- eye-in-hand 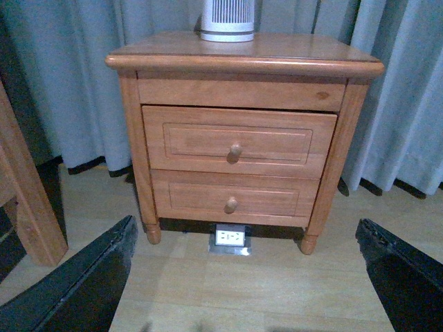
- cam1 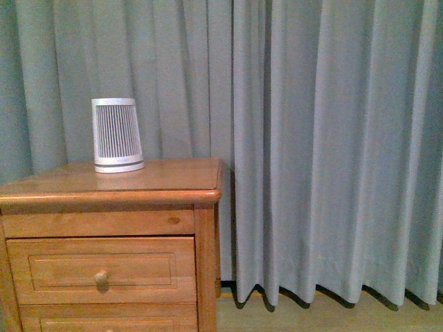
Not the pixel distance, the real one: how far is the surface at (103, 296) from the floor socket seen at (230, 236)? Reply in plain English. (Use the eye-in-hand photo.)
Approximately 70.1 centimetres.
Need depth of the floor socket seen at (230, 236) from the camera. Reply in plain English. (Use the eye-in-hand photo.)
It's roughly 76.1 centimetres from the lens.
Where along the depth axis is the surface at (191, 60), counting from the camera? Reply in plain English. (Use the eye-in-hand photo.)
I'd estimate 45.7 centimetres.
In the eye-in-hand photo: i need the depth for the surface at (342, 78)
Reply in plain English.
I'd say 46.0 centimetres.
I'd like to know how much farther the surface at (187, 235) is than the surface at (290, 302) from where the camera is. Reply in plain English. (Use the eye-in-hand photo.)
Roughly 16.6 centimetres.
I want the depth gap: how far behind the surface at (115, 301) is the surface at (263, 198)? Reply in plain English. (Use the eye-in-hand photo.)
It's 53.2 centimetres deeper.
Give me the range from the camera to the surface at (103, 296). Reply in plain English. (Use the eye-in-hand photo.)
It's 7.9 centimetres away.
